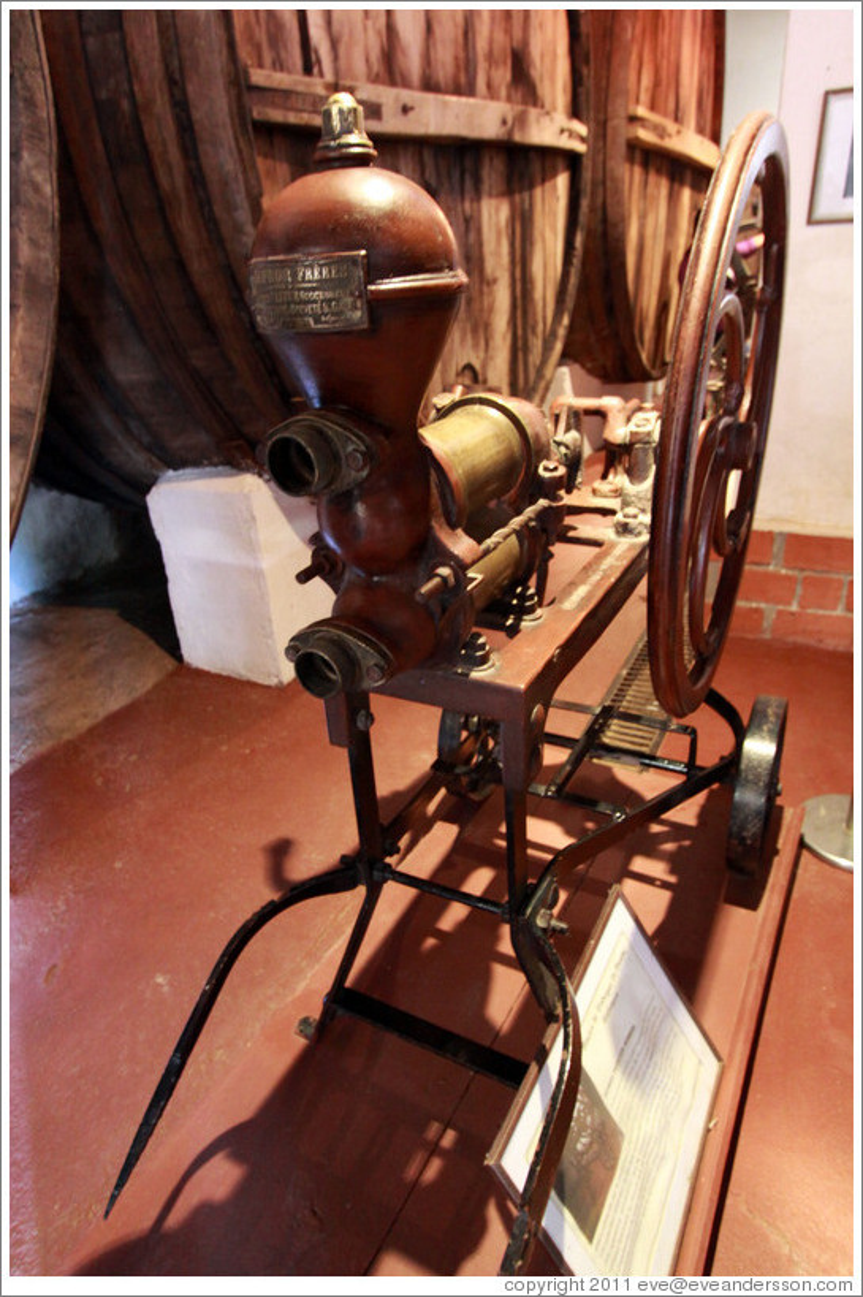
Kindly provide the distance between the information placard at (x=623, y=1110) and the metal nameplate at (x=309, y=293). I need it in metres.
The distance is about 0.883 m.
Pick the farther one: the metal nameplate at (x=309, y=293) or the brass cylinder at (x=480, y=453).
The brass cylinder is the more distant one.
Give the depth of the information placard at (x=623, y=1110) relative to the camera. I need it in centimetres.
I'd estimate 107.8 cm.
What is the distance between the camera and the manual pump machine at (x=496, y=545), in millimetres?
About 1042 mm from the camera.
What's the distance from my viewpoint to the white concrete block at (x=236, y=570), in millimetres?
The depth is 2013 mm.
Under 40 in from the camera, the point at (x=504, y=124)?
Nope.
